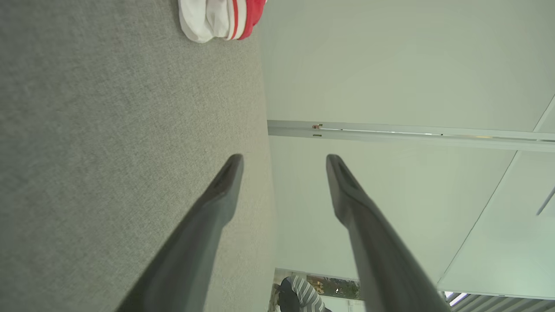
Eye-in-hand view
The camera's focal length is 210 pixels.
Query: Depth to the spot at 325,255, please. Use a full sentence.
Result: From the lens, the spot at 325,255 is about 45.0 inches away.
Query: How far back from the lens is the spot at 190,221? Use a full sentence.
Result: In this image, the depth of the spot at 190,221 is roughly 2.7 inches.
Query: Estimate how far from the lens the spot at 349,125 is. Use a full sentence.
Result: The range from the camera to the spot at 349,125 is 30.6 inches.
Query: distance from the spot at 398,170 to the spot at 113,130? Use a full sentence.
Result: As the crow flies, the spot at 398,170 to the spot at 113,130 is 35.8 inches.
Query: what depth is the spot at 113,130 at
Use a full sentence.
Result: From the look of it, the spot at 113,130 is 5.0 inches from the camera.
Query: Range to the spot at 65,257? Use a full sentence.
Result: The spot at 65,257 lies at roughly 4.4 inches from the camera.
